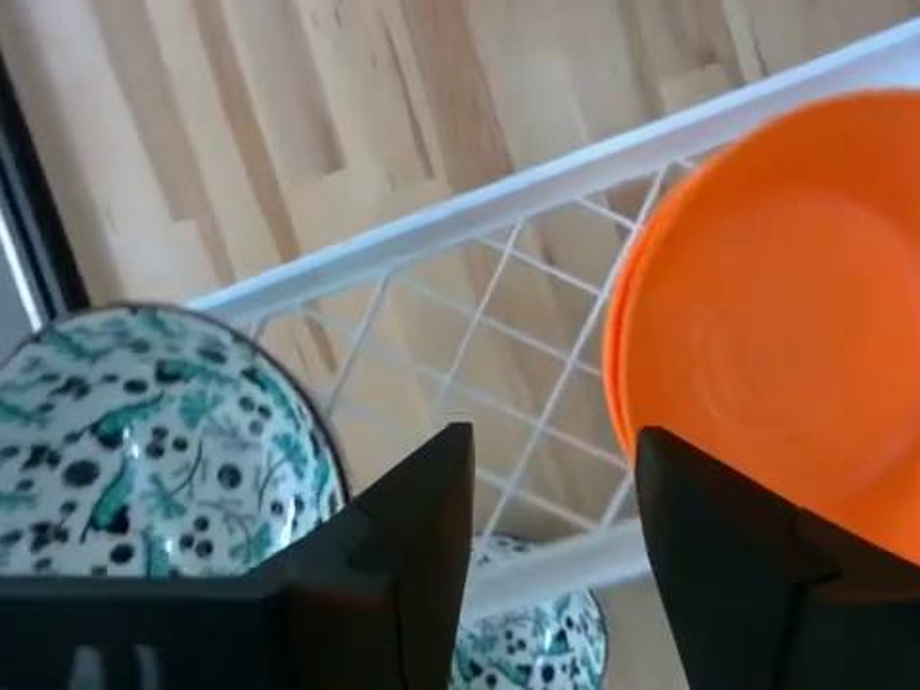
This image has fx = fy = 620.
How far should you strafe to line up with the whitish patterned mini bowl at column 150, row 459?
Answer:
Roughly 135 mm left for the whitish patterned mini bowl at column 150, row 459.
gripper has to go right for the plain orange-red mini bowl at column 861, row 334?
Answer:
Yep.
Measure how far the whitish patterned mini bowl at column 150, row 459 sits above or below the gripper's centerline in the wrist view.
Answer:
Just 53 mm down.
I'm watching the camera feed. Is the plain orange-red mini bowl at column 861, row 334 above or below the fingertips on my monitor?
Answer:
The plain orange-red mini bowl at column 861, row 334 appears above the fingertips in the camera image.
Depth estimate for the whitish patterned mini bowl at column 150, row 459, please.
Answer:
Looks like 214 mm.
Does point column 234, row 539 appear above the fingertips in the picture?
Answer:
Nope.
